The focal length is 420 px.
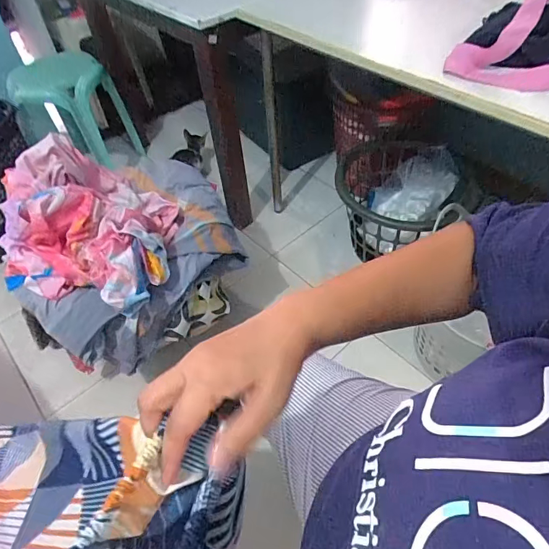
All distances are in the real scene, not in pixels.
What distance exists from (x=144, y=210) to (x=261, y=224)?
51.7 centimetres

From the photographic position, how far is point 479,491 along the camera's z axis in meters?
0.208

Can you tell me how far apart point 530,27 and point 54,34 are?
1.513m

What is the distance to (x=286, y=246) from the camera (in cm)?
141.4

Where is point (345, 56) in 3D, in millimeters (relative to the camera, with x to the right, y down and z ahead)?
(135, -419, 790)

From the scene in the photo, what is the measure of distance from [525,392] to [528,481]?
0.049 m

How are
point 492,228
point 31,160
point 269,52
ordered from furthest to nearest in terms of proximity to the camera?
point 269,52 > point 31,160 > point 492,228

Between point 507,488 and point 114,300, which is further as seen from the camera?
point 114,300

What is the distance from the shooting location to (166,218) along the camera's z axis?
99.8 cm

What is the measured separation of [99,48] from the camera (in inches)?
58.91

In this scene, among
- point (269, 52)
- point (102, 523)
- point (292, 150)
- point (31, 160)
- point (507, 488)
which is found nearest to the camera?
point (507, 488)

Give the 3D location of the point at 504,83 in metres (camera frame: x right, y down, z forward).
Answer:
(0.388, -0.323, 0.698)

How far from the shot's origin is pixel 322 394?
545mm

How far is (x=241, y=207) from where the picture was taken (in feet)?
4.864

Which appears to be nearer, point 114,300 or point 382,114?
point 114,300

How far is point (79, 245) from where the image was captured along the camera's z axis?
867 millimetres

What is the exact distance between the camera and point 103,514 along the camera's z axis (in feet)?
0.862

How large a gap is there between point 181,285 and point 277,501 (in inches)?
20.42

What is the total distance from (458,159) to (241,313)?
79.7 centimetres

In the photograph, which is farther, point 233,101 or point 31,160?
point 233,101

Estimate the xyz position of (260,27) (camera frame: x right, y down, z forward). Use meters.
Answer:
(-0.031, -0.556, 0.921)

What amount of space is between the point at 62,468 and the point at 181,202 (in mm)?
594

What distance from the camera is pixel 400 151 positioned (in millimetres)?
1229
